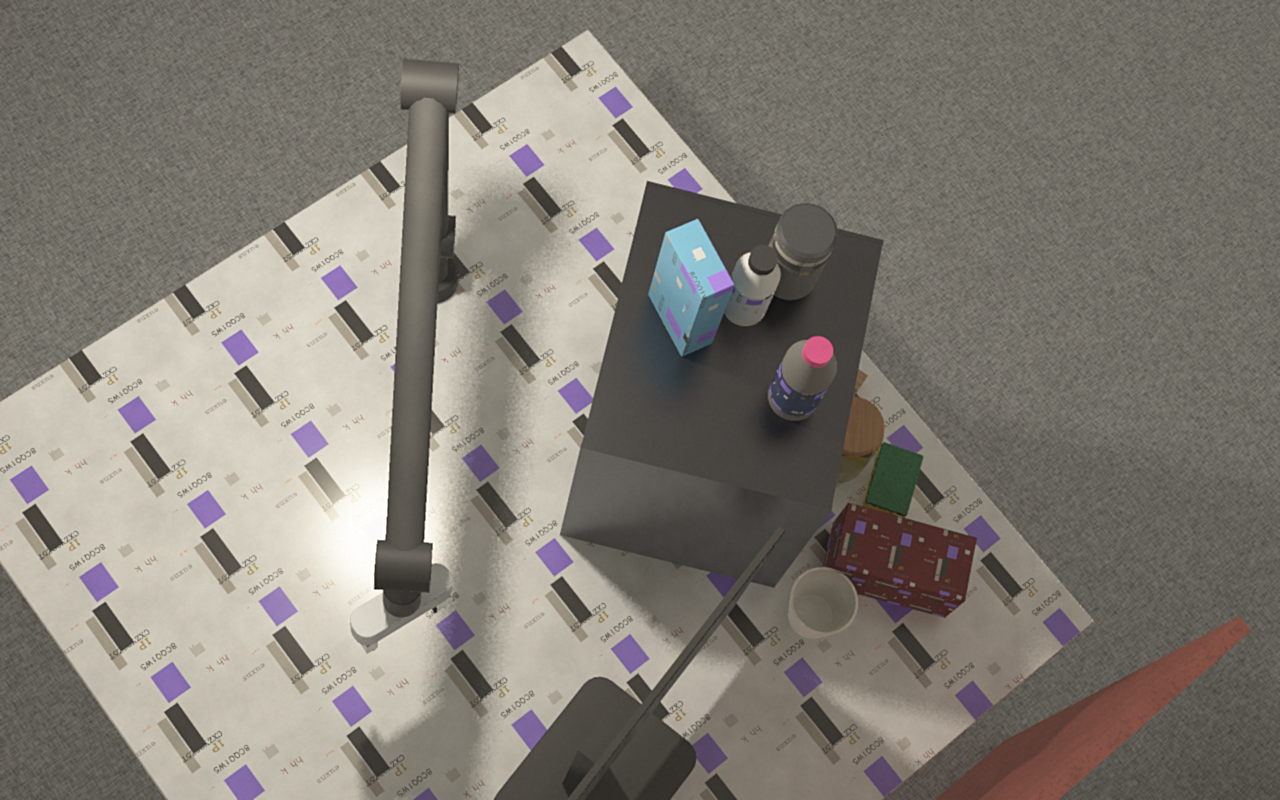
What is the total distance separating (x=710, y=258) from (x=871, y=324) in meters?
1.28

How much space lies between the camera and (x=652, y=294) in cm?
198.8

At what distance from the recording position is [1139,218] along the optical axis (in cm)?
320.7

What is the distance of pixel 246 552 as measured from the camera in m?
2.22

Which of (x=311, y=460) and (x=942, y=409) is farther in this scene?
(x=942, y=409)

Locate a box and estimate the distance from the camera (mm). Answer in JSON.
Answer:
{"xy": [901, 559], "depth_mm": 2206}

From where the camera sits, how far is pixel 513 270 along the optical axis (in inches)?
93.96

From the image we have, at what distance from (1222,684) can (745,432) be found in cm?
135.4

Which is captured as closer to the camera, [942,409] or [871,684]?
[871,684]

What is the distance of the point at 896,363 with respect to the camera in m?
3.06

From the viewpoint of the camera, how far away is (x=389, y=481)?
6.064 feet

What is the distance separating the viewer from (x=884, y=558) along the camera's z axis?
86.78 inches

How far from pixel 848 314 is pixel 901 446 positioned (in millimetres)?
389

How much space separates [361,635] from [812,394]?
1.825 ft

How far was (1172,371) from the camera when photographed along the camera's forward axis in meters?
3.11

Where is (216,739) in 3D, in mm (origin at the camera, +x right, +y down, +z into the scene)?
(-509, 408, 2140)

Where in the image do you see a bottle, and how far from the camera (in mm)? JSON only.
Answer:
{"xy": [802, 378], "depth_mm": 1870}

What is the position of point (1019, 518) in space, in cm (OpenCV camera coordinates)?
(63.7, 19.9, 299.0)

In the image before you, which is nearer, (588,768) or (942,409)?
(588,768)
